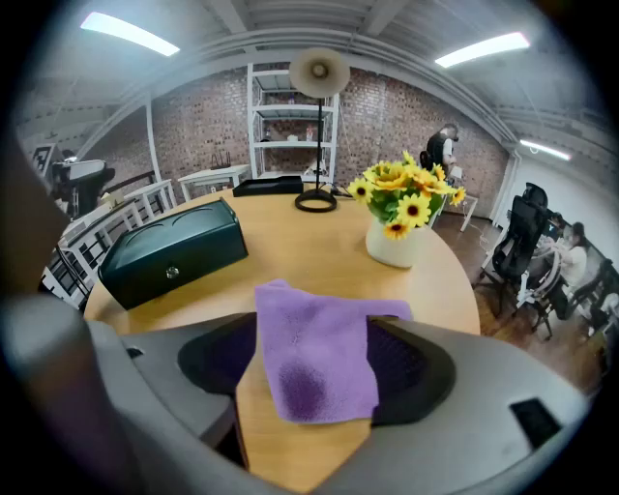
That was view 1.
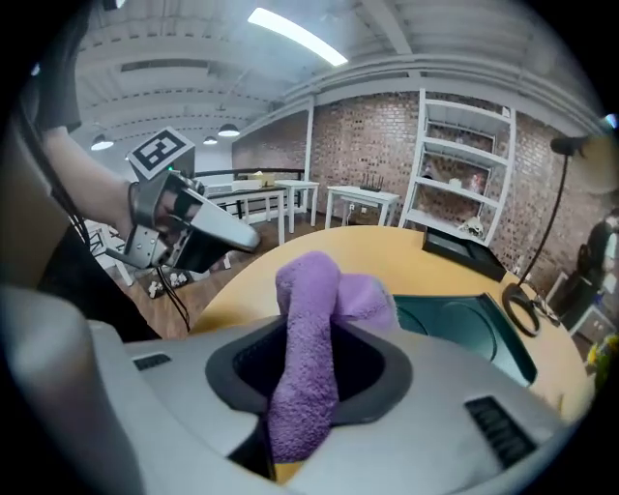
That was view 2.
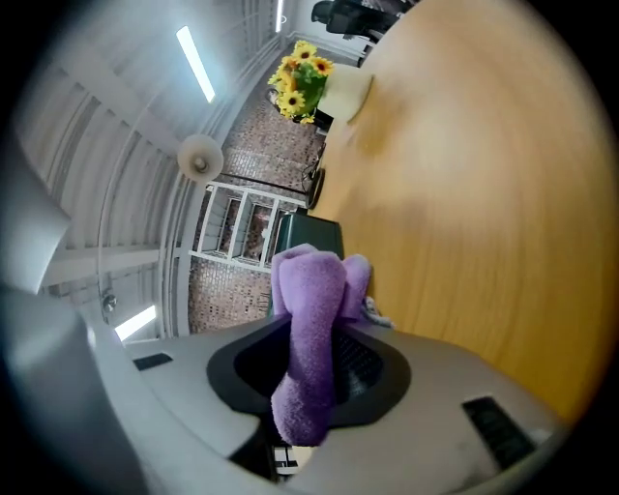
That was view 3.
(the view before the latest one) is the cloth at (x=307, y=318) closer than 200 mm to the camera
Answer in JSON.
{"estimate": true}
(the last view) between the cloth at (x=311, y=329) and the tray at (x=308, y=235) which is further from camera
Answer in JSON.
{"estimate": "tray"}
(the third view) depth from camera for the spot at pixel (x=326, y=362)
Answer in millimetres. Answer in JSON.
{"estimate_mm": 82}
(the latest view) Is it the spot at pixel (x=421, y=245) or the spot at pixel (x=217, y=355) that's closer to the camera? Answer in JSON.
{"estimate": "spot at pixel (x=217, y=355)"}
